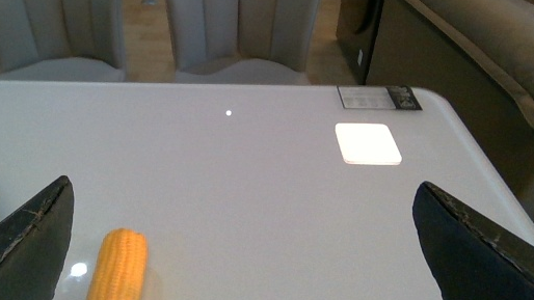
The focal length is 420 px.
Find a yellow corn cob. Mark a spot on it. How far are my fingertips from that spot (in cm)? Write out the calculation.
Where the fingertips would meet: pixel (241, 194), depth ≈ 10.0 cm
Yellow corn cob: pixel (112, 298), depth ≈ 38.0 cm
Forward = object depth - fingertip depth = 38.0 - 10.0 = 28.0 cm
Right of the fingertips ≈ -9.7 cm
Down from the fingertips ≈ 16.0 cm
Total distance = √(forward² + right² + down²) = √(28.0² + (-9.7)² + 16.0²) = 33.7 cm
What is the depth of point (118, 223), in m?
0.521
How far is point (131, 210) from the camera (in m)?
0.544
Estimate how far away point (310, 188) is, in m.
0.583
